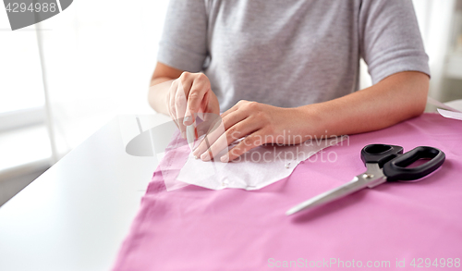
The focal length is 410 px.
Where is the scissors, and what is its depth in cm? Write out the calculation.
Position in the image: (380, 170)
Edge pixels: (285, 213), (439, 150)
Span in the image = sqrt((439 - 285)^2 + (213 - 150)^2) = 166 px
Real span ≈ 22.2 cm
Distance from the camera = focal length * real span / span in the image = 410 * 22.2 / 166 = 54.8 cm
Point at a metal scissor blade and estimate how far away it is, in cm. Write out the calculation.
Position in the image: (333, 194)
Edge pixels: (285, 214), (368, 179)
Span in the image = sqrt((368 - 285)^2 + (214 - 179)^2) = 90 px
Real span ≈ 10.9 cm
Distance from the camera = focal length * real span / span in the image = 410 * 10.9 / 90 = 49.7 cm
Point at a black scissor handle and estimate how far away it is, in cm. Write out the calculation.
Position in the image: (411, 157)
Edge pixels: (383, 173), (443, 154)
Span in the image = sqrt((443 - 383)^2 + (173 - 154)^2) = 63 px
Real span ≈ 8.4 cm
Distance from the camera = focal length * real span / span in the image = 410 * 8.4 / 63 = 54.7 cm
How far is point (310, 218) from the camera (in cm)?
48.2
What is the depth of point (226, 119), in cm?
66.1
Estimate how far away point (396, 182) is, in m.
0.548
